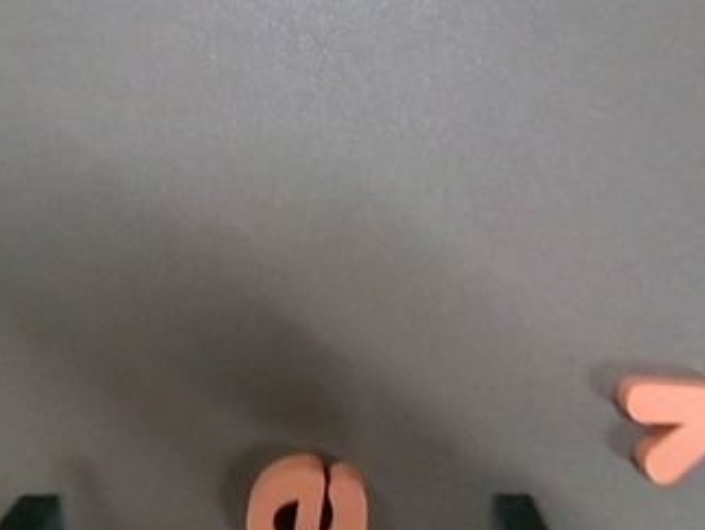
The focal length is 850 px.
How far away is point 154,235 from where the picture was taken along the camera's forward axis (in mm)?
179

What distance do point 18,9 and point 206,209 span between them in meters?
0.057

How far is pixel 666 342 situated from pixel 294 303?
8.2cm

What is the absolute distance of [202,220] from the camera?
7.04 inches

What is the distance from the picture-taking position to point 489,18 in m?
0.177

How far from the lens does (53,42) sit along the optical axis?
17.1 cm

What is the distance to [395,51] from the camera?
17.6 cm

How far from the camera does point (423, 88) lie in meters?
0.178

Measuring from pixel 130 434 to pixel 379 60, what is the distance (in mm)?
96

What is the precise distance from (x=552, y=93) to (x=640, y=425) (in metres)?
0.076

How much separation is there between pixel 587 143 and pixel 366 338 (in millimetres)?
63

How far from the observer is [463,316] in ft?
0.608

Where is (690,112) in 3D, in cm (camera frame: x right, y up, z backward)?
(7.3, 3.3, -18.2)

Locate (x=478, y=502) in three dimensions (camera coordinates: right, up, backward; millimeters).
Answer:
(28, -52, -192)

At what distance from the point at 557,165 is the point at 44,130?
109 mm

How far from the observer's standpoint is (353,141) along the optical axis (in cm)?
17.9

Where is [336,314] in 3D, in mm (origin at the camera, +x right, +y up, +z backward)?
(-4, -10, -184)

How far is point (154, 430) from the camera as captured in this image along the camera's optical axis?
0.184 meters
